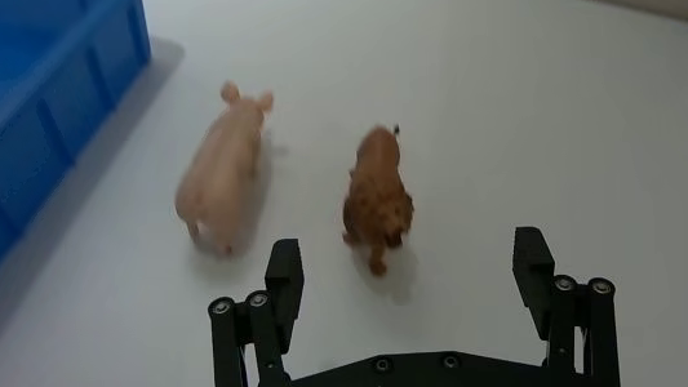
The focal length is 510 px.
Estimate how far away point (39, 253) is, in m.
0.248
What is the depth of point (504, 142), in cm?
35.4
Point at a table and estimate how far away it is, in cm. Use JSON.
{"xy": [563, 107], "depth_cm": 38.9}
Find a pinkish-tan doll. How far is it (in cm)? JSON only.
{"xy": [221, 178], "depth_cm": 24.3}
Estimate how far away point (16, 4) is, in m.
0.341
